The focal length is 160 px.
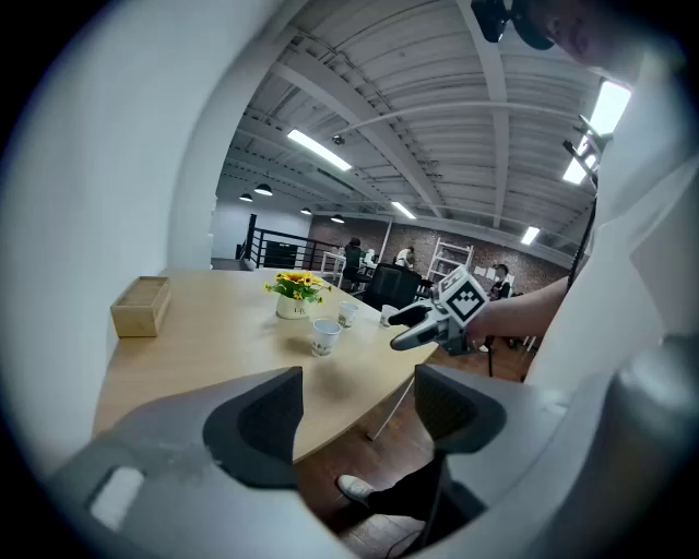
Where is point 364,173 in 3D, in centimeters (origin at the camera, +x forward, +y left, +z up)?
(355.4, -28.4, 265.9)

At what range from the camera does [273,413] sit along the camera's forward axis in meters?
0.072

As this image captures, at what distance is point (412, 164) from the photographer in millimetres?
2442

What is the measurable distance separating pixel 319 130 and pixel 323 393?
359.4 centimetres

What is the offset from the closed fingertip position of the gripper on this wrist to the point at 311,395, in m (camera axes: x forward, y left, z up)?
(0.181, 0.090, -0.176)

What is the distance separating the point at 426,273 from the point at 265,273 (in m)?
4.610

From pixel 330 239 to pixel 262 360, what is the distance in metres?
5.820

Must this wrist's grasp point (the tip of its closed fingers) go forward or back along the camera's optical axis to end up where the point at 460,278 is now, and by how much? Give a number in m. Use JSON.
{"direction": "forward", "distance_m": 0.142}

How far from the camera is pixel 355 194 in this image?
4.838m

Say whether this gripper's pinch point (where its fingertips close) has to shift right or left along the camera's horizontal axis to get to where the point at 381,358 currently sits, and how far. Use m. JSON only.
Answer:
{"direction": "right", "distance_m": 0.080}

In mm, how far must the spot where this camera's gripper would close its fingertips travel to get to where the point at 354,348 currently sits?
404

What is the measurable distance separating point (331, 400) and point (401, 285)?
4.349ft

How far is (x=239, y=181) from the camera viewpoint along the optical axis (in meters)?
4.249

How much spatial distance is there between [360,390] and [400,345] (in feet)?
0.511

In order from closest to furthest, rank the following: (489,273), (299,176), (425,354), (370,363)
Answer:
1. (370,363)
2. (425,354)
3. (489,273)
4. (299,176)

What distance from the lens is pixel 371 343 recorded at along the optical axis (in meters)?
0.541

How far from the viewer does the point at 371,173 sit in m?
3.451

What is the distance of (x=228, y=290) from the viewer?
606mm

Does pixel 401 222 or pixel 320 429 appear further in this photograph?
pixel 401 222

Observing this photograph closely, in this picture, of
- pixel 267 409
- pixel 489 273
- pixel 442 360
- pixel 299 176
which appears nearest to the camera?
pixel 267 409

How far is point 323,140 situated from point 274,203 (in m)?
3.337

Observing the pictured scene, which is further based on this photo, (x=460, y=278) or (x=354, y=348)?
(x=354, y=348)

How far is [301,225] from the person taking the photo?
19.168 feet

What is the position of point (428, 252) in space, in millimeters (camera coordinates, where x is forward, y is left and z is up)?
(4612, -2265, 895)

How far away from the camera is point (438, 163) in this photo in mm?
2418

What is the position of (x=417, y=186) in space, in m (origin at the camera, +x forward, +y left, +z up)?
(2.938, -1.321, 1.962)

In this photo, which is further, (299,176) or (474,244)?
(299,176)
